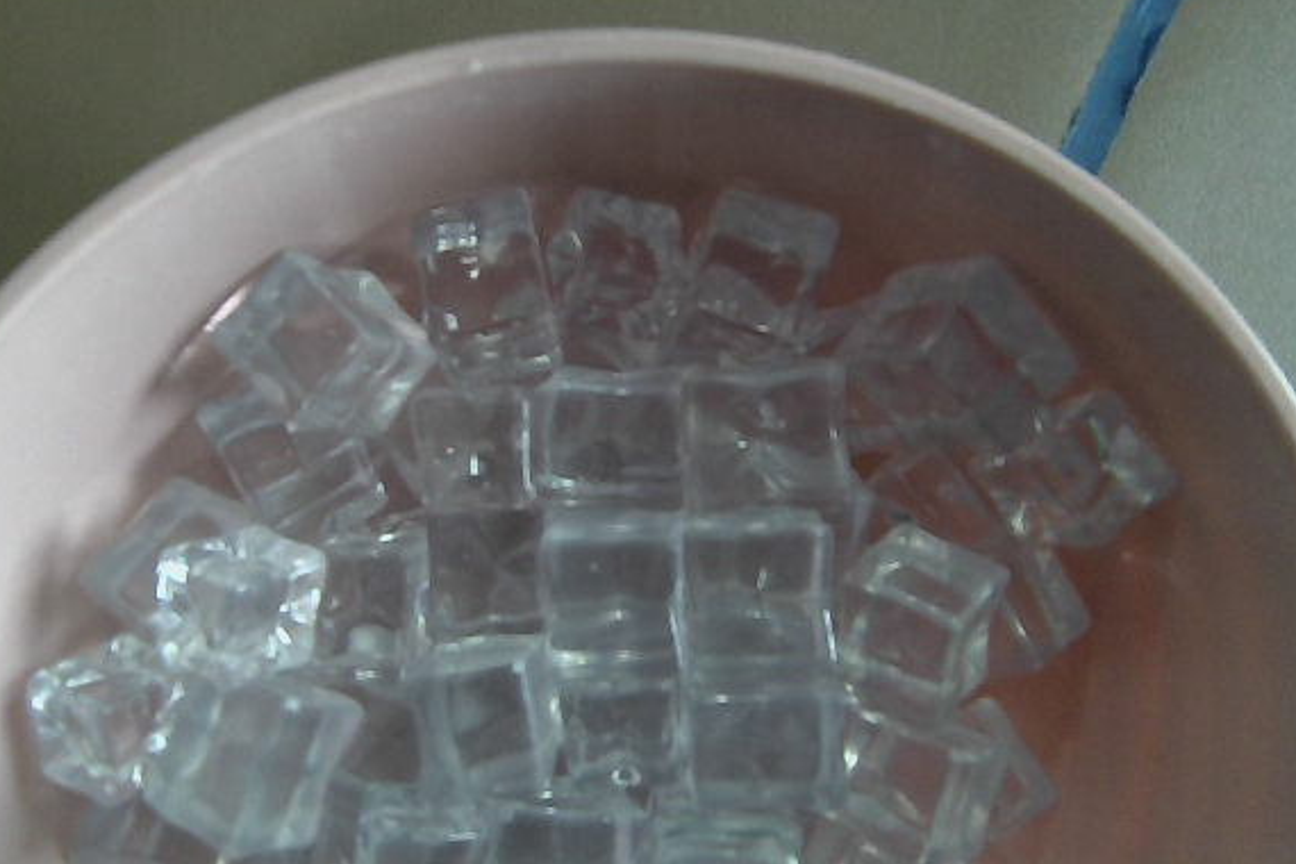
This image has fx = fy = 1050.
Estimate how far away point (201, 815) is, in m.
0.162
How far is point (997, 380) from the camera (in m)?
0.157
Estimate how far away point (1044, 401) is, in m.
0.157
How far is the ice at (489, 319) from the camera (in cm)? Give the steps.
True size ≈ 2.9 cm
Opposite edges: (465, 203), (503, 383)
Apparent size = sqrt((503 - 465)^2 + (383 - 203)^2) = 184 px
Depth = focal length * true size / apparent size = 1050 * 2.9 / 184 = 16.5 cm
